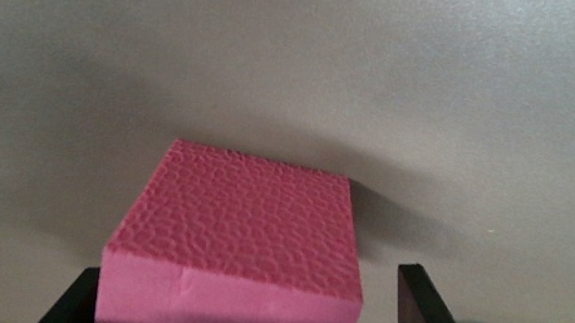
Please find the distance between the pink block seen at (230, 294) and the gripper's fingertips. Around 2.2 in.
